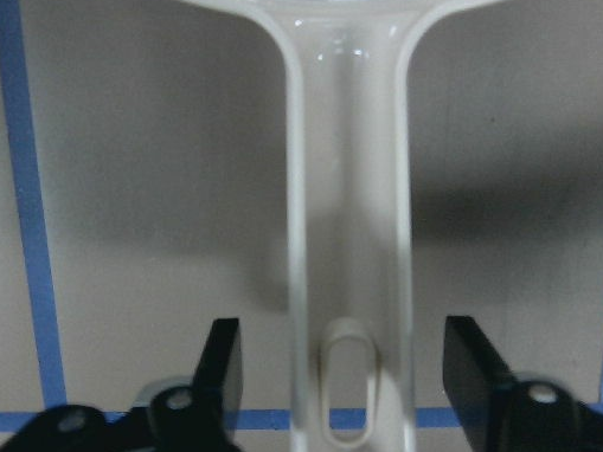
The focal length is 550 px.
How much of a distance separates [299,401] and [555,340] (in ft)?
0.435

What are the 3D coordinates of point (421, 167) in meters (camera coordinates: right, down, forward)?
(0.046, -0.022, 0.212)

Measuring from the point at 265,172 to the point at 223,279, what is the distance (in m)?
0.047

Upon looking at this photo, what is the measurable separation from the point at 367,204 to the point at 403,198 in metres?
0.014

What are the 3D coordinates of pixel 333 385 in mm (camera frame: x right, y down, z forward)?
(13, 66, 231)

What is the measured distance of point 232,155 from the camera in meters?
0.209

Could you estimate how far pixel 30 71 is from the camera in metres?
0.200

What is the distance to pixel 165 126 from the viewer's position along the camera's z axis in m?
0.206

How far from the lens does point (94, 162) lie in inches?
8.22

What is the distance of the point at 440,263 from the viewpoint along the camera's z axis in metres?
0.222

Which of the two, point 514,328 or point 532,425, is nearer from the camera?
point 532,425

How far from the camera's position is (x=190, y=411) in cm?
10.2

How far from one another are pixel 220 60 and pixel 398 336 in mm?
116

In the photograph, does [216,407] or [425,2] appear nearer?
[216,407]

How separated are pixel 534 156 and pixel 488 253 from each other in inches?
1.64

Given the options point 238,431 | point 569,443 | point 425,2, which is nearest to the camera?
point 569,443

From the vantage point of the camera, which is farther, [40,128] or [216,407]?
[40,128]

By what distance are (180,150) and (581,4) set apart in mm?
156

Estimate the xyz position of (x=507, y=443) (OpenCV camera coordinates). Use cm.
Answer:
(3.6, 3.8, 9.6)

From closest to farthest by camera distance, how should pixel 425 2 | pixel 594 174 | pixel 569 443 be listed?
1. pixel 569 443
2. pixel 425 2
3. pixel 594 174

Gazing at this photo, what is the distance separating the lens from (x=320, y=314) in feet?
0.562

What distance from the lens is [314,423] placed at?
0.159 m

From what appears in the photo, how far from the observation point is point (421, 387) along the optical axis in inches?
9.26
